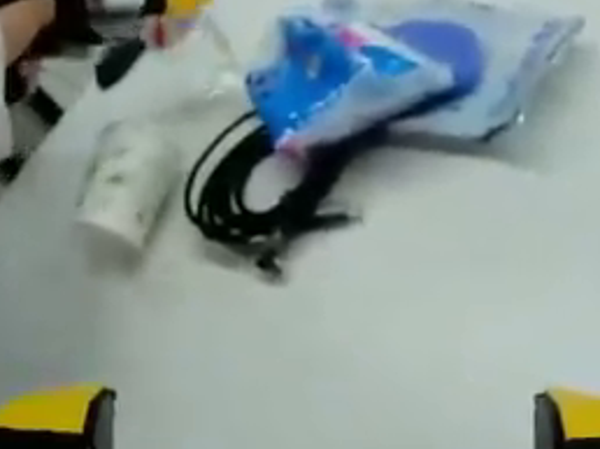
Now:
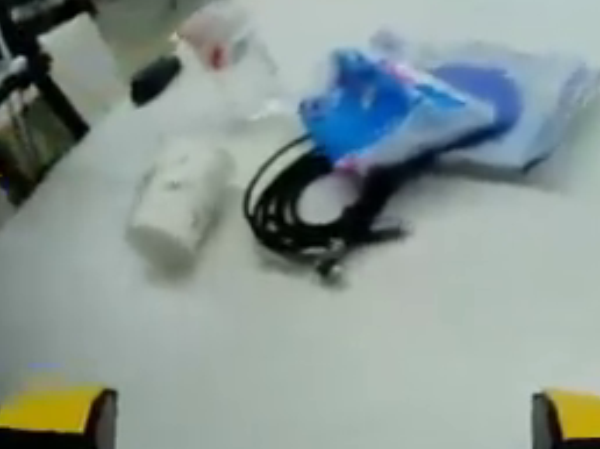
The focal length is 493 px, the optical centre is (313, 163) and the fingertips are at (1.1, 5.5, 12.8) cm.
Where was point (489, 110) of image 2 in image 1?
[445, 73]
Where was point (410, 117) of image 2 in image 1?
[350, 88]
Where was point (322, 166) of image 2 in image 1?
[265, 146]
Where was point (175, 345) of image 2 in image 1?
[126, 346]
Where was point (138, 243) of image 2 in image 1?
[86, 240]
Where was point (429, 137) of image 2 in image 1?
[373, 108]
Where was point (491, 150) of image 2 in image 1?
[449, 118]
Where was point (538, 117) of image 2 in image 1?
[501, 79]
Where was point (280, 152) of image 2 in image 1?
[224, 133]
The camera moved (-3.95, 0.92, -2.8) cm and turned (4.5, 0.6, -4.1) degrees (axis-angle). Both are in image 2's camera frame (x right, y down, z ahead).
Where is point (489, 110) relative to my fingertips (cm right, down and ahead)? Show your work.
Match in image 1: (445, 73)
Lens distortion: too large to triangulate
Estimated depth ≈ 30.1 cm
Right of the camera ≈ 11.3 cm
Down from the camera ≈ -3.4 cm
Offset = (right, down, depth) - fingertips = (11.3, -3.4, 30.1) - (1.1, 5.5, 12.8) = (10.2, -8.9, 17.3) cm
Between the fingers? no
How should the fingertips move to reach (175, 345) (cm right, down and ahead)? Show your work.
Match in image 1: (126, 346)
Lens distortion: too large to triangulate
Estimated depth ≈ 29.4 cm
Right of the camera ≈ -8.9 cm
Down from the camera ≈ 11.8 cm
Offset = (right, down, depth) - fingertips = (-8.9, 11.8, 29.4) - (1.1, 5.5, 12.8) = (-10.0, 6.3, 16.6) cm
Between the fingers? no
